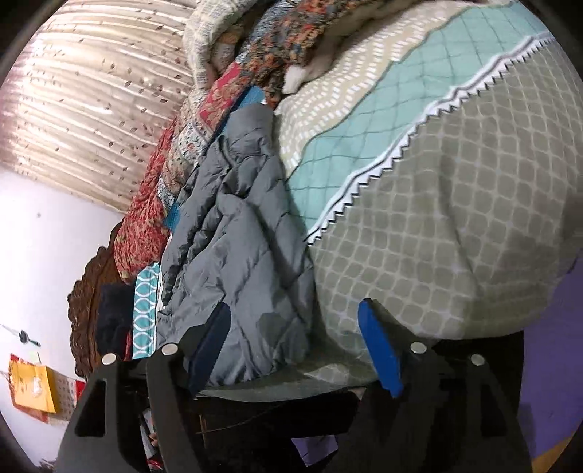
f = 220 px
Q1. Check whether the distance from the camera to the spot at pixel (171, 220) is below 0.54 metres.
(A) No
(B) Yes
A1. (A)

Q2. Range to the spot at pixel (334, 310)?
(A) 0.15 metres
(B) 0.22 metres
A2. (A)

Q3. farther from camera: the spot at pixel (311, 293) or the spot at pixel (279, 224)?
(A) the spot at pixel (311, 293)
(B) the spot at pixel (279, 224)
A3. (B)

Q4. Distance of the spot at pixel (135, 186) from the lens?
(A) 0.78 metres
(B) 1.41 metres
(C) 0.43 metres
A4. (B)

